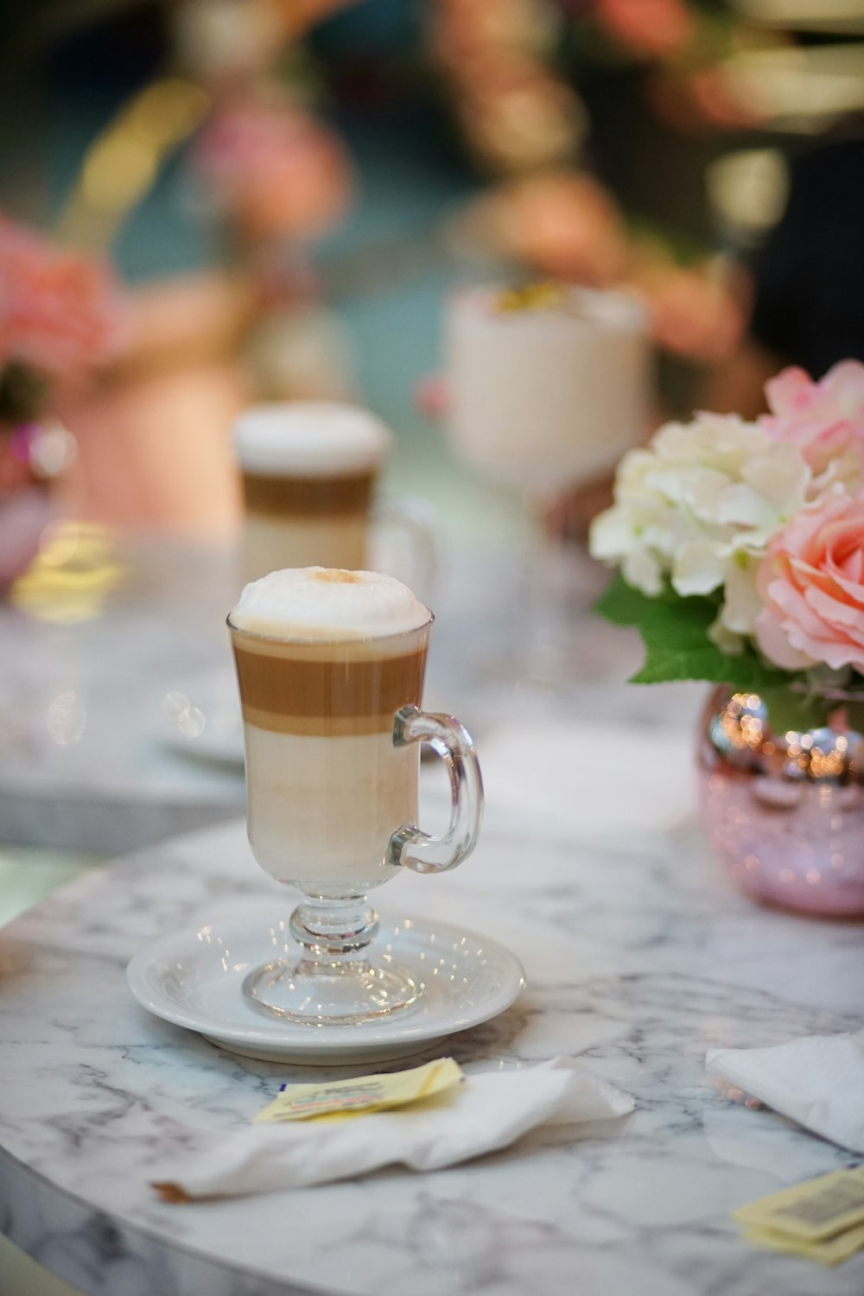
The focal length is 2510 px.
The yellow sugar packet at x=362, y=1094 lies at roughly 33.3 inches from the camera.
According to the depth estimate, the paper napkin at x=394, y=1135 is 32.6 inches from the camera.
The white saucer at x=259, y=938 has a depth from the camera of 39.1 inches.
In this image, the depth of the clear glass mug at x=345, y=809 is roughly 36.0 inches.
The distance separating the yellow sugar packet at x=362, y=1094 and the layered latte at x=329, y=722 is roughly 5.5 inches.
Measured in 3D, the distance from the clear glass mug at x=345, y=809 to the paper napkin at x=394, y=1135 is 5.3 inches.
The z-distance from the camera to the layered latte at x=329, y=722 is 35.9 inches.
